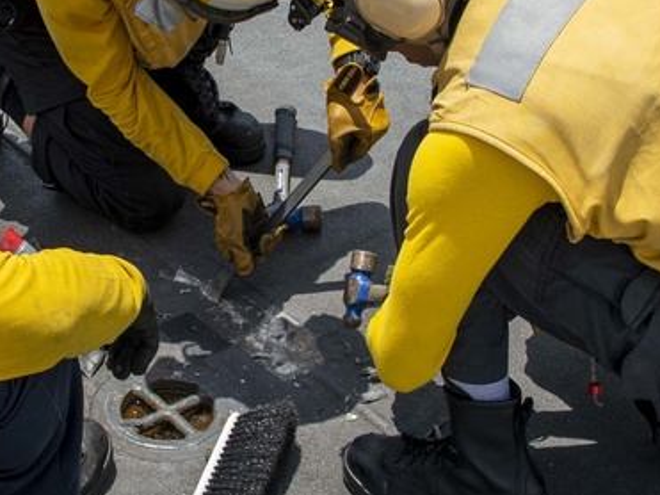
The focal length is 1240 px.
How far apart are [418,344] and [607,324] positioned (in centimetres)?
37

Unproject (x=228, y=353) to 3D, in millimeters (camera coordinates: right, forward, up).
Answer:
(-247, 3026, -255)

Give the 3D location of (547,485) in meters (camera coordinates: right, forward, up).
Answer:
(0.47, 2.77, -0.51)

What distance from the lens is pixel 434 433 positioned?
9.12ft

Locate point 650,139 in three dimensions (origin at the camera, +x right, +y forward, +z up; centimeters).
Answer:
(54, 210, 18)

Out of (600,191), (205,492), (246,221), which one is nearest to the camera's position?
(600,191)

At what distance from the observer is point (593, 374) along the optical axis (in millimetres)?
2886

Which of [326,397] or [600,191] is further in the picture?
[326,397]

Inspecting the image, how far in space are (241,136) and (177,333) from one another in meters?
0.74

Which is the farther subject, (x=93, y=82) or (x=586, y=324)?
(x=93, y=82)

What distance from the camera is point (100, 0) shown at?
116 inches

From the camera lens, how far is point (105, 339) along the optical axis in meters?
2.27

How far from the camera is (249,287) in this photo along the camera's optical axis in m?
3.21

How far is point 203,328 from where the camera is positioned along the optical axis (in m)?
3.09

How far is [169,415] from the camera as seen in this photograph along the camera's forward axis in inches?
112

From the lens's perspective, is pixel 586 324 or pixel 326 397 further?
pixel 326 397

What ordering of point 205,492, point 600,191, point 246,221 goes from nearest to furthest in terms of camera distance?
point 600,191 → point 205,492 → point 246,221

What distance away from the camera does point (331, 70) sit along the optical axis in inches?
155

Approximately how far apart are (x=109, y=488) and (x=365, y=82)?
3.40ft

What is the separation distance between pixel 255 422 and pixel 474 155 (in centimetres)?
96

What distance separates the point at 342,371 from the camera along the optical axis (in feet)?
9.82

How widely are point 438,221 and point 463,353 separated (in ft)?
1.42

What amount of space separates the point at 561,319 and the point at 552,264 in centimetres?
14
